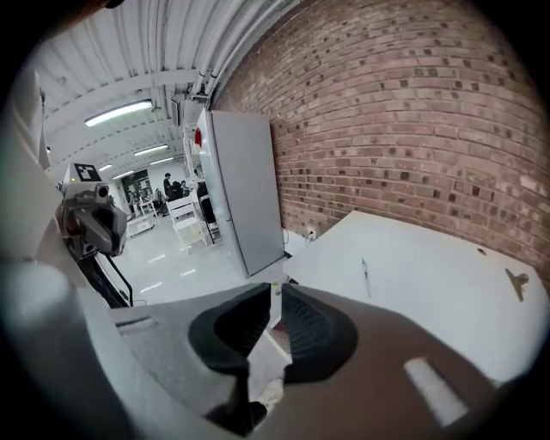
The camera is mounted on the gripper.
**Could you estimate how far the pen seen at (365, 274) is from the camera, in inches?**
12.5 inches.

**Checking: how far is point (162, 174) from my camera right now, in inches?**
155.5 inches.

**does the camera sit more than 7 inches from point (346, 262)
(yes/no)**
Yes.

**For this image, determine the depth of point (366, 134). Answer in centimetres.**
55.3 centimetres.

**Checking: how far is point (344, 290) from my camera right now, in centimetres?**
29.0 centimetres.

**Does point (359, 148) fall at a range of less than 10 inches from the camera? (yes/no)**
No.

